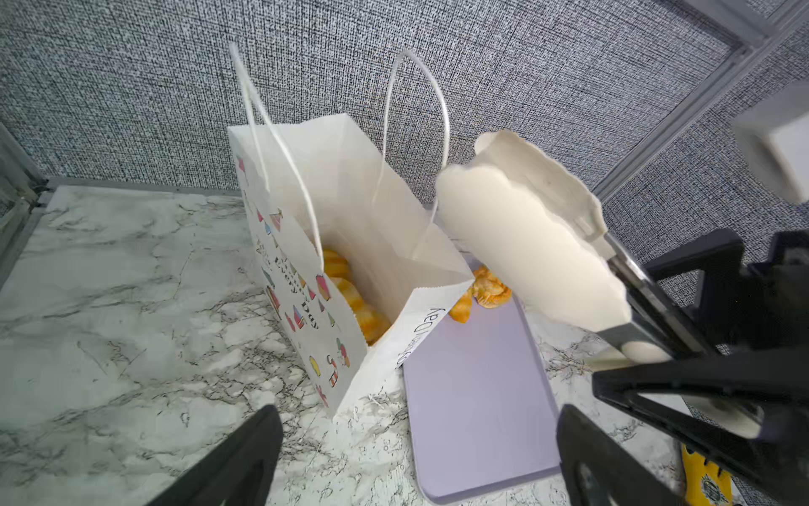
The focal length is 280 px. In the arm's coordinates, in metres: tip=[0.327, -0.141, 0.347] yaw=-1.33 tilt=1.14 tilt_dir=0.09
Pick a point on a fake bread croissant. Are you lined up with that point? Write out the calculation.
Fake bread croissant: at (375, 324)
Spot straight below the gripper: (325, 471)
Offset right in the image ≈ 0.029 m
Offset up in the image ≈ 0.143 m
Image right, in the arm's axes = (cos(yaw), sin(yaw)) = (cos(-1.33), sin(-1.33)) = (0.238, -0.971)
Image up, in the arm's axes = (-sin(yaw), cos(yaw)) = (0.971, 0.238)
Move = offset right × image right + offset up × image up = 0.029 × (0.238, -0.971) + 0.143 × (0.971, 0.238) = (0.146, 0.006) m
Target = tip + move = (0.327, -0.141) + (0.146, 0.006) = (0.473, -0.135) m
Distance to move = √(0.146² + 0.006²) = 0.146 m
Lined up (within 0.02 m)? 0.146 ≥ 0.02, so no
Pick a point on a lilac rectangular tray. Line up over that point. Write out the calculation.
Lilac rectangular tray: at (481, 405)
Spot straight below the gripper: (325, 471)
Offset right in the image ≈ 0.230 m
Offset up in the image ≈ 0.084 m
Image right, in the arm's axes = (cos(yaw), sin(yaw)) = (cos(-1.33), sin(-1.33)) = (0.238, -0.971)
Image up, in the arm's axes = (-sin(yaw), cos(yaw)) = (0.971, 0.238)
Move = offset right × image right + offset up × image up = 0.230 × (0.238, -0.971) + 0.084 × (0.971, 0.238) = (0.136, -0.203) m
Target = tip + move = (0.327, -0.141) + (0.136, -0.203) = (0.463, -0.344) m
Distance to move = √(0.136² + (-0.203)²) = 0.244 m
Lined up before the move (within 0.02 m)? 0.244 ≥ 0.02, so no
